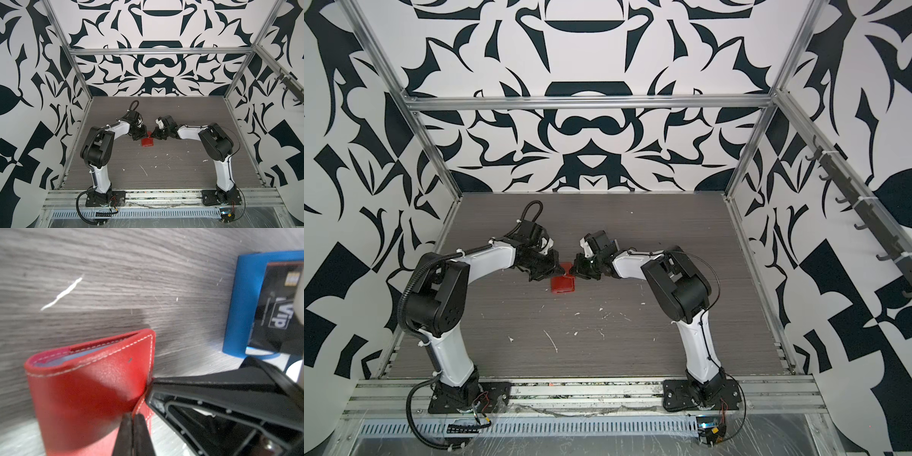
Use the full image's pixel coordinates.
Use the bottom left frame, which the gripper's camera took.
### what's the forward distance to the dark credit card near 276,312 from the fingertips along the gripper's pointing direction
Roughly is fine.
Approximately 9 centimeters.

### how far left right up down to get on the dark credit card near 276,312
Roughly is fine.
Right: 15 centimeters, then up: 3 centimeters.

### Where do I need to move, side to side and up and down, to be pointing at the blue rack near 244,305? Roughly is fine.
Right: 12 centimeters, then up: 4 centimeters.

### gripper pushed 16 centimeters where it points... still short of the blue rack near 244,305? (yes/no)
No.

